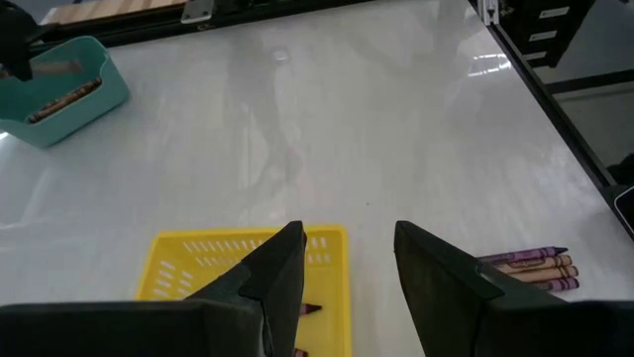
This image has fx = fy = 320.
| distant one of point (329,28), point (392,115) | point (329,28) |
| distant one of point (373,334), point (221,159) | point (221,159) |
| distant one of point (601,132), point (406,174) | point (601,132) |
| point (448,262) depth value | 7 centimeters |
| point (329,28) / point (601,132) distance | 170 centimeters |
